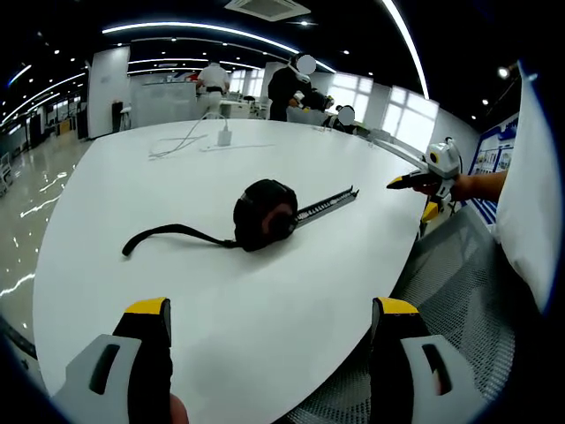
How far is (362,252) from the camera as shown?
0.928 feet

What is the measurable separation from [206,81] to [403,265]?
9.590 feet

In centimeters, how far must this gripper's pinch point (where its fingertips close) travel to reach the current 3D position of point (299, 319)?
8.2

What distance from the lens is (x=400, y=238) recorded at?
13.40 inches

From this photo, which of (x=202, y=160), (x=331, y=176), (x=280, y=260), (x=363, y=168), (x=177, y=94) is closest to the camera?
(x=280, y=260)

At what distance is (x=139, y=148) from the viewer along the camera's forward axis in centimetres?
47.9

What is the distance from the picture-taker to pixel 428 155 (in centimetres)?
29.7

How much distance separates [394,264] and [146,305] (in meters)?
0.338

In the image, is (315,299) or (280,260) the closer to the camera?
(315,299)

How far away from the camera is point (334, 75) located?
466.8 centimetres

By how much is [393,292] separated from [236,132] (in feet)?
2.737

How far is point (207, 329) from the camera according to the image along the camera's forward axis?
145mm

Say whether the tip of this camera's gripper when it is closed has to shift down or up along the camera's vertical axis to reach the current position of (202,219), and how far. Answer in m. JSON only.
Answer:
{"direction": "up", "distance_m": 0.051}

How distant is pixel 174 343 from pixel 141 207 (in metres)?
0.238

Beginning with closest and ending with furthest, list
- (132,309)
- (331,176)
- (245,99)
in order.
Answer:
1. (132,309)
2. (331,176)
3. (245,99)

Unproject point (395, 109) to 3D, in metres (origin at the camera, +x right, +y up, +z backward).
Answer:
(3.293, 2.959, -3.839)

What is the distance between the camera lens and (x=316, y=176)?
0.507m

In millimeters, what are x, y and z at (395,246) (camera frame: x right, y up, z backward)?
(232, -62, -313)

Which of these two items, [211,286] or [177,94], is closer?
[211,286]

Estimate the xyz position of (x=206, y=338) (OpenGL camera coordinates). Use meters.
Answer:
(-0.067, -0.116, -0.138)

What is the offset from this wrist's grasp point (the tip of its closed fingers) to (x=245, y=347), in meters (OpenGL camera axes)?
(-0.033, -0.065, -0.025)

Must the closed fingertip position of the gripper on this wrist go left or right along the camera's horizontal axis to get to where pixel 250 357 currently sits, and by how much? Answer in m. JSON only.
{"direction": "left", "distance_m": 0.028}

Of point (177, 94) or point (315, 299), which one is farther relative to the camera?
point (177, 94)

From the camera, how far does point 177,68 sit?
401.7 cm

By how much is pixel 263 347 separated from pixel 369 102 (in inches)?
237.66

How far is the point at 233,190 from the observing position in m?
0.362

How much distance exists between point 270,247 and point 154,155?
1.488ft
